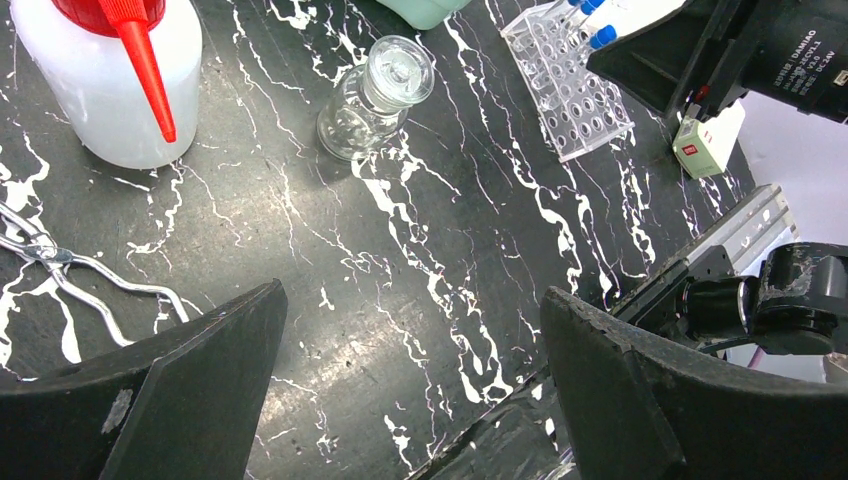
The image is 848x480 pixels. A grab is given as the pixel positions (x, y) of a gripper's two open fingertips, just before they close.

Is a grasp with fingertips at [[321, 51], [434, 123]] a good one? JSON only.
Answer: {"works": true}

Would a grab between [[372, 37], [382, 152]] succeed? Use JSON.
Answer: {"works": true}

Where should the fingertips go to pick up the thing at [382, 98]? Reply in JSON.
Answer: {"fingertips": [[336, 55], [415, 132]]}

